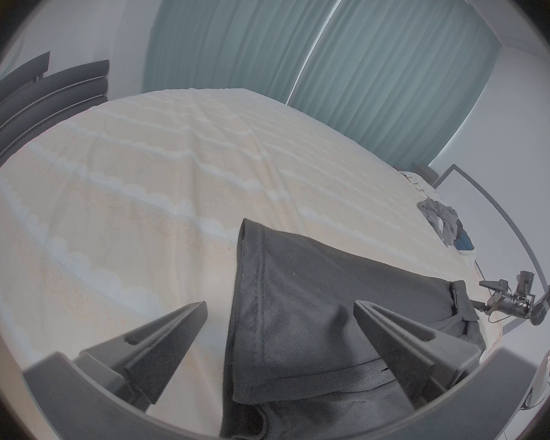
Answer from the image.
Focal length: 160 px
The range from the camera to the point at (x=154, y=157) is 15.2 cm.
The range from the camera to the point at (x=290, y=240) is 13.4 cm.
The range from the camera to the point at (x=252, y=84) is 118.4 cm.
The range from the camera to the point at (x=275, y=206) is 17.4 cm.
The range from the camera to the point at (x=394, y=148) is 135.7 cm.
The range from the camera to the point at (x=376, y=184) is 43.9 cm.
